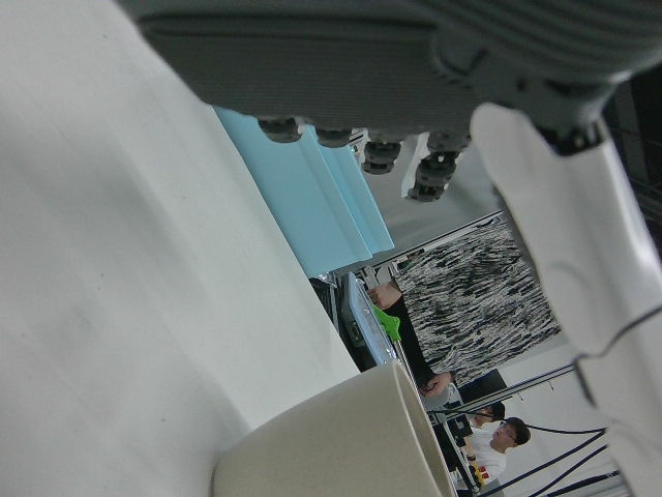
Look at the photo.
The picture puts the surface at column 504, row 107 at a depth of 7.9 centimeters.
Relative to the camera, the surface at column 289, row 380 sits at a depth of 40.3 centimeters.
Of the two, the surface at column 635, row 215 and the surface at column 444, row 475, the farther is the surface at column 444, row 475.
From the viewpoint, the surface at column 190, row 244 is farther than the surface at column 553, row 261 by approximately 24.2 centimeters.
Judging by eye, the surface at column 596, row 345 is 10.1 centimeters from the camera.
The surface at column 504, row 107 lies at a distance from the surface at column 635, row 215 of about 3.2 centimeters.
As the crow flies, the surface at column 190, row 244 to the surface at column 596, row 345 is 27.9 centimeters.
